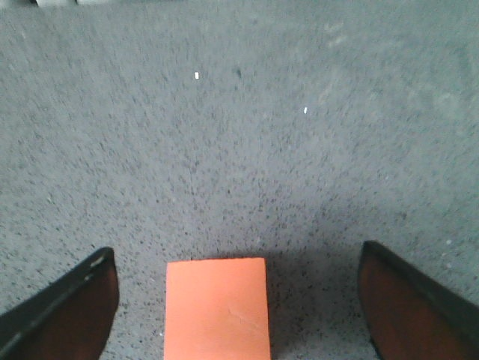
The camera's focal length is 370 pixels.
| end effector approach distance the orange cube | 7.7 cm |
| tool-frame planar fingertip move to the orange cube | Left: 1.5 cm, then down: 7.4 cm |
